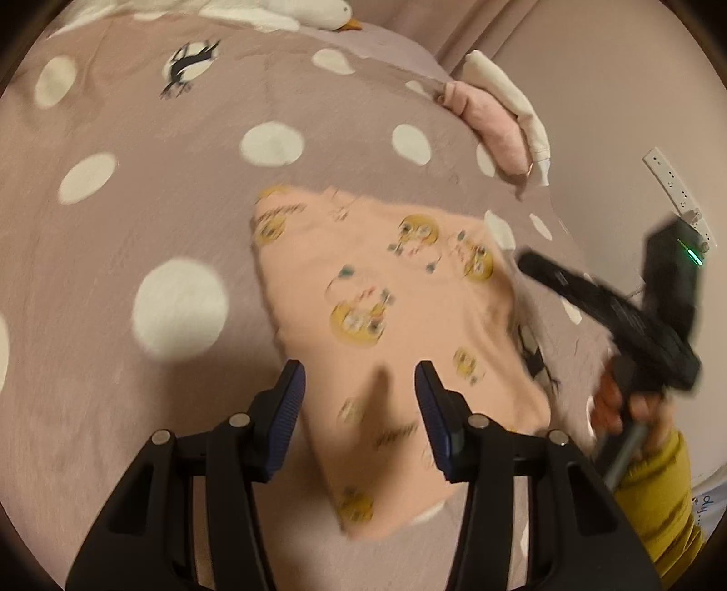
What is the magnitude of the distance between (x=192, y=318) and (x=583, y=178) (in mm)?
1131

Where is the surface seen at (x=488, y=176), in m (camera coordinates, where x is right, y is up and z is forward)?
(0.217, 0.218, 0.412)

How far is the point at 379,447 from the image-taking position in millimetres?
129

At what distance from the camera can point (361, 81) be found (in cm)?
29.3

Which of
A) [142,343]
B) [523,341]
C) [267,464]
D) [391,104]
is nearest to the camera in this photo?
[267,464]

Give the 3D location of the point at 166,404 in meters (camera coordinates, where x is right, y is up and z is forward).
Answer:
(-0.105, -0.054, 0.113)

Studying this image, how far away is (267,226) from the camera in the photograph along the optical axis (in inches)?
6.94

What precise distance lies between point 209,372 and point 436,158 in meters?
0.370

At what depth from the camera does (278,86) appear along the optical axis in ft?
0.773

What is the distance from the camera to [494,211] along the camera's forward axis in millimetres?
371

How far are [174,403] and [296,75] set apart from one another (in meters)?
0.353

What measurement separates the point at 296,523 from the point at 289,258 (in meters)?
0.156

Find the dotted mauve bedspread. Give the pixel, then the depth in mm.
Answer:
[159, 205], 161 mm

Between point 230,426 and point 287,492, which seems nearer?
point 230,426

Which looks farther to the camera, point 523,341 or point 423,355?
point 523,341

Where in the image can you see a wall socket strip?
(673, 182)

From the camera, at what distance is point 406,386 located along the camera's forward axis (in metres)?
0.149

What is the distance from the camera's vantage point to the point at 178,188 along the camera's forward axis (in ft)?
0.573

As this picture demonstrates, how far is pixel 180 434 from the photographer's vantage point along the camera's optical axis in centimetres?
10.9
